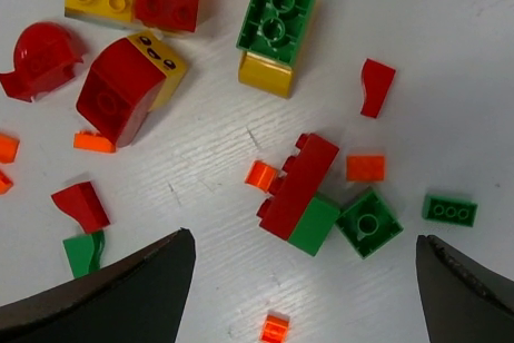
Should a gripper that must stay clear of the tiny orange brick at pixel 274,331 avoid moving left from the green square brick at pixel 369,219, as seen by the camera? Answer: yes
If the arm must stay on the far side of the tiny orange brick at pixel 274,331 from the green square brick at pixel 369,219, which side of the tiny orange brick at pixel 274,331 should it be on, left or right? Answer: left
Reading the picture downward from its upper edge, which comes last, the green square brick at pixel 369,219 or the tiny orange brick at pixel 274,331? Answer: the tiny orange brick
